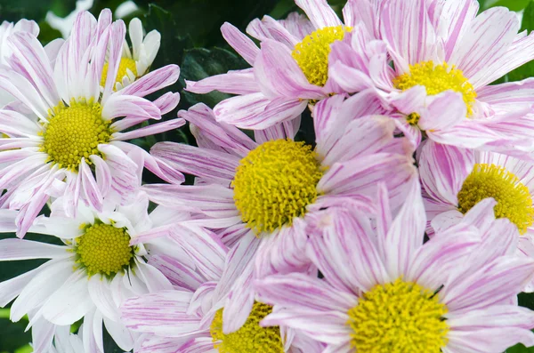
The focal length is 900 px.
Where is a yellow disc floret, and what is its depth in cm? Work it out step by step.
Pixel: (276, 184)
Opposite edges: (246, 222), (306, 145)
Size in the image = √((306 - 246)² + (222 - 145)²) = 98 px
True size ≈ 1.9 cm
Distance = focal length × true size / size in the image = 900 × 1.9 / 98 = 17.4 cm
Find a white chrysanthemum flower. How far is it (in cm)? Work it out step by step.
Pixel: (135, 55)
Opposite edges: (116, 90), (154, 29)
Size in the image = √((154 - 116)² + (90 - 29)²) = 72 px
True size ≈ 1.9 cm
Distance = focal length × true size / size in the image = 900 × 1.9 / 72 = 23.8 cm
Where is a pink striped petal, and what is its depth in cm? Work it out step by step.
Pixel: (197, 160)
Opposite edges: (150, 148), (235, 170)
Size in the image = √((235 - 150)² + (170 - 148)²) = 88 px
True size ≈ 1.9 cm
Distance = focal length × true size / size in the image = 900 × 1.9 / 88 = 19.4 cm
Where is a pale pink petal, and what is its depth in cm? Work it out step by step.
Pixel: (405, 232)
Opposite edges: (392, 277), (418, 181)
Size in the image = √((418 - 392)² + (277 - 181)²) = 99 px
True size ≈ 1.8 cm
Distance = focal length × true size / size in the image = 900 × 1.8 / 99 = 16.4 cm
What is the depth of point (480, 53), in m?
0.183
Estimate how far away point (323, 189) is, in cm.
17.3
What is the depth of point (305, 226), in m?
0.169
